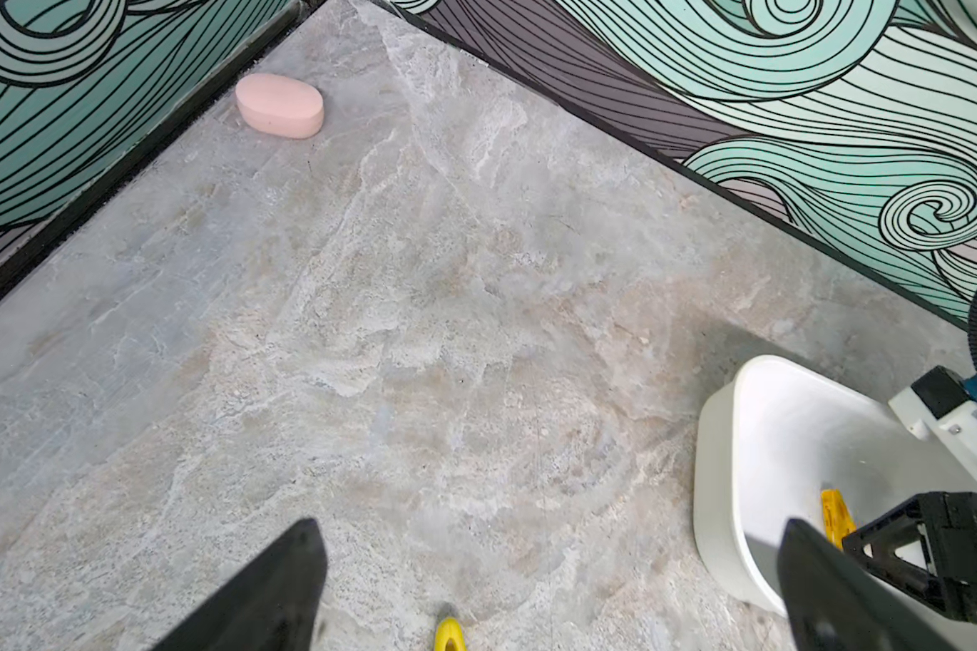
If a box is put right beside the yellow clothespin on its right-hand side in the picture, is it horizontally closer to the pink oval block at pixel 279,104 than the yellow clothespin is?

no

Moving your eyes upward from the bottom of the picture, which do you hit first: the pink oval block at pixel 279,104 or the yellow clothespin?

the yellow clothespin

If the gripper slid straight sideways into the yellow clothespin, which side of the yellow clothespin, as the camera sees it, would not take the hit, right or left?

left

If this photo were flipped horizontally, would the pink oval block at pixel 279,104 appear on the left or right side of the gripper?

right

